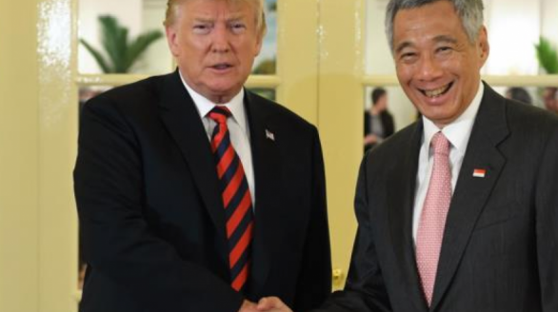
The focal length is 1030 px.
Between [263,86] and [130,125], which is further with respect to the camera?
[263,86]

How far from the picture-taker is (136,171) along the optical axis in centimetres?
223

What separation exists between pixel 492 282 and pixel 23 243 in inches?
63.5

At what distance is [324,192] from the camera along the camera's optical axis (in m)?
2.52

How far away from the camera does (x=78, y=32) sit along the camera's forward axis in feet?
10.3

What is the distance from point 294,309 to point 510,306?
617 mm

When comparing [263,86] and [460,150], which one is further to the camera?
[263,86]

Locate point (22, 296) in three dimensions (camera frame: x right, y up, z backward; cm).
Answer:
(-78, -43, -313)

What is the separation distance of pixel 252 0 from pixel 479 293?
2.73 ft

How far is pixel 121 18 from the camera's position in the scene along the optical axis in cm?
314

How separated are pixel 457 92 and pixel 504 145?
0.16m

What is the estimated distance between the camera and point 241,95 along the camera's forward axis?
242 centimetres

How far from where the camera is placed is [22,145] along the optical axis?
3.10m

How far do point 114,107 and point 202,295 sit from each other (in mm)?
464

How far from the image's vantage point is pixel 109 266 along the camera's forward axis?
218 cm

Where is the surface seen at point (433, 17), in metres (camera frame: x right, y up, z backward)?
(0.33, 0.29, -2.16)

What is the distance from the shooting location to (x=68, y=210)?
314cm

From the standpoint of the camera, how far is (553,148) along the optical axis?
6.64 feet

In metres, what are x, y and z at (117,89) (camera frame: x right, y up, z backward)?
(-0.37, 0.15, -2.35)

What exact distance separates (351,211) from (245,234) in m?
0.84
